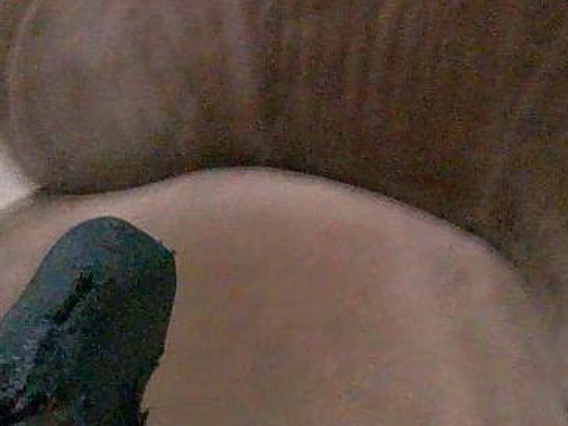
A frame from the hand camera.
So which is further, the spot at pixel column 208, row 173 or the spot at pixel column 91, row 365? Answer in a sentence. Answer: Of the two, the spot at pixel column 208, row 173 and the spot at pixel column 91, row 365, the farther is the spot at pixel column 208, row 173.
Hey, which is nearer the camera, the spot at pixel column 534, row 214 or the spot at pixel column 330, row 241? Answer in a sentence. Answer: Of the spot at pixel column 534, row 214 and the spot at pixel column 330, row 241, nearest the camera position is the spot at pixel column 534, row 214.
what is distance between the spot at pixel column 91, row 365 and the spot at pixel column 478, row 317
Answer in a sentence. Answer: Measured in 3D, the distance from the spot at pixel column 91, row 365 to the spot at pixel column 478, row 317 is 51.9 centimetres.
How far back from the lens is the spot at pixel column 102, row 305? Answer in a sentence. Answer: The distance from the camera to the spot at pixel column 102, row 305 is 7.7 centimetres.
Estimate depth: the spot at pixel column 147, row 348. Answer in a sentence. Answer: The distance between the lens and the spot at pixel column 147, row 348 is 8.9 centimetres.
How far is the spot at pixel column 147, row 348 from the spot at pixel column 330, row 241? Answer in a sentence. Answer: The 3D distance between the spot at pixel column 147, row 348 and the spot at pixel column 330, row 241 comes to 55.6 centimetres.
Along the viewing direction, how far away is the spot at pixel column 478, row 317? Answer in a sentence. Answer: The spot at pixel column 478, row 317 appears at a camera distance of 54.9 centimetres.
